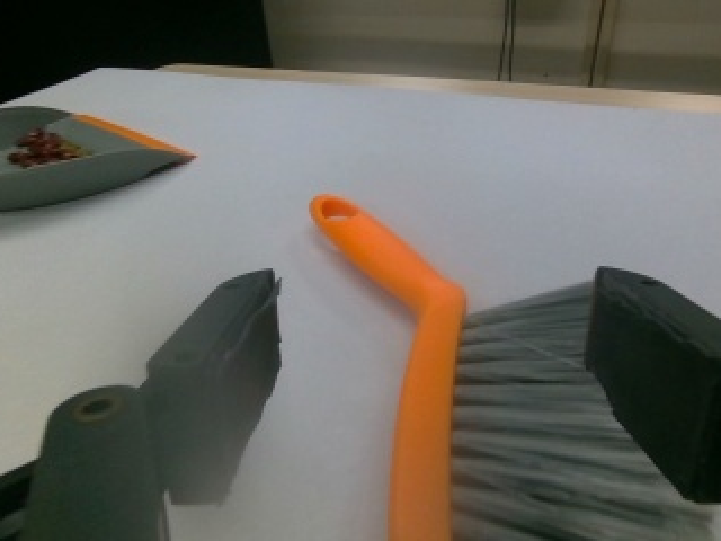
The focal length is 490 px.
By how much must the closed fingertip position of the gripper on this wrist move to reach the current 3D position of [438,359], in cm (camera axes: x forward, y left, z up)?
(5.4, -1.1, -2.4)

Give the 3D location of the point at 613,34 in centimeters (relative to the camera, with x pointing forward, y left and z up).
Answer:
(123.7, -66.5, 61.8)

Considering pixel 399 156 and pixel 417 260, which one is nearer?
pixel 417 260

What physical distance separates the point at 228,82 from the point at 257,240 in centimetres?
31.1

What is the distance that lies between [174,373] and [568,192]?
9.49 inches

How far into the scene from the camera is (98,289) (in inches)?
9.37

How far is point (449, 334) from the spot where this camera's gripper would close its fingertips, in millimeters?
68

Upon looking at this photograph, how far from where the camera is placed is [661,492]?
4.77 inches

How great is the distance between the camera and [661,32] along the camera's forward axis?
46.70 inches

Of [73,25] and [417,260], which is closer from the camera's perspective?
[417,260]

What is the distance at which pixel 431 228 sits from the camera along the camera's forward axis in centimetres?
24.6

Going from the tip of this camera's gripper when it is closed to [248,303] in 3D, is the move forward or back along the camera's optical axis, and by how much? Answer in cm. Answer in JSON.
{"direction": "back", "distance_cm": 2.4}

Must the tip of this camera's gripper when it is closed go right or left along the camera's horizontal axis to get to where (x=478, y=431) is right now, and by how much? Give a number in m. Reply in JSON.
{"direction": "right", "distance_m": 0.022}

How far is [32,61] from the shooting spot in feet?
3.381

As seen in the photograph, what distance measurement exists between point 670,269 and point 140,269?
24.4cm

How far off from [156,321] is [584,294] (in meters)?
0.179

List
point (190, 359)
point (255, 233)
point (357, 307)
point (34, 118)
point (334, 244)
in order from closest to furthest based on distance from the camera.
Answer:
point (190, 359)
point (357, 307)
point (334, 244)
point (255, 233)
point (34, 118)

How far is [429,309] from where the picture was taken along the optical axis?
18.6cm

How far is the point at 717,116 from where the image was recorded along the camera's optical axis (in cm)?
31.3

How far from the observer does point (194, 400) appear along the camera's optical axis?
0.226 ft

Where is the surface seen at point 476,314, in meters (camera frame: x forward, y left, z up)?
(0.191, -0.046, -0.017)

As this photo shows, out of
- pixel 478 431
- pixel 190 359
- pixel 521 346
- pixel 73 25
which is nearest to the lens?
pixel 190 359

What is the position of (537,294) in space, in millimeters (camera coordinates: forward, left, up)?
(199, -73, -10)

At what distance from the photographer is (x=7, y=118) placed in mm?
410

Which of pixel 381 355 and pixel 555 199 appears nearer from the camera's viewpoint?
pixel 381 355

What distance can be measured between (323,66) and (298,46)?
103 millimetres

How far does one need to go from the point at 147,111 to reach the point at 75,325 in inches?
11.75
